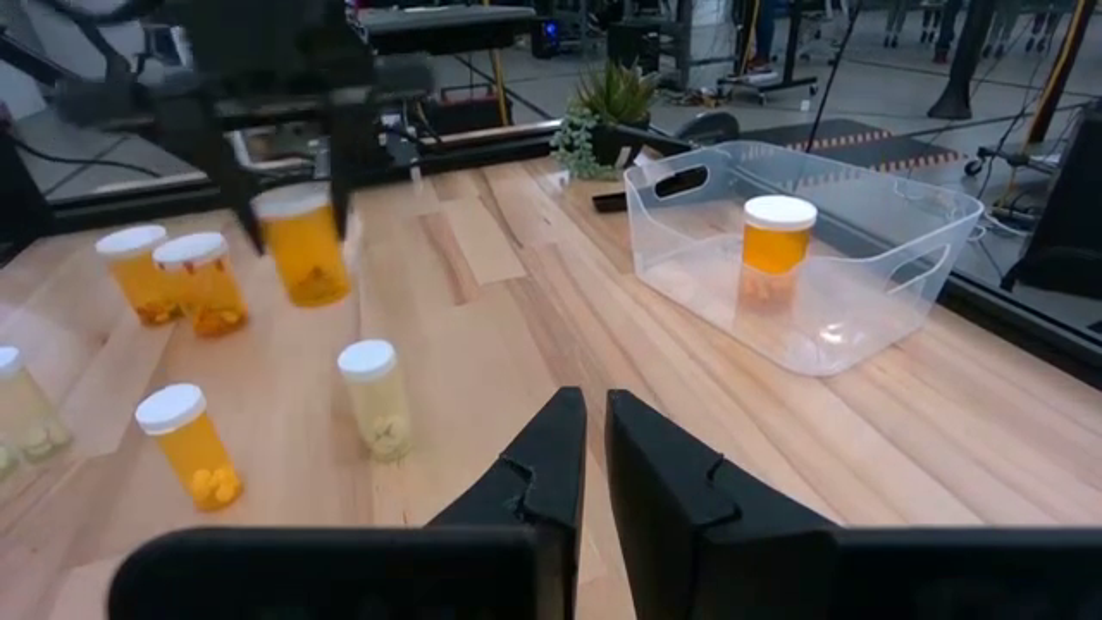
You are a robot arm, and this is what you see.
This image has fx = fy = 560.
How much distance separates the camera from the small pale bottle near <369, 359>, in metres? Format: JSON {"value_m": 0.274}
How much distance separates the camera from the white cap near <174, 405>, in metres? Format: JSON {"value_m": 0.250}
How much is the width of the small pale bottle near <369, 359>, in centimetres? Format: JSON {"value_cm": 2.6}
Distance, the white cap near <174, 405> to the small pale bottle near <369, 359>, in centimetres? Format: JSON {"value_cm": 8.7}
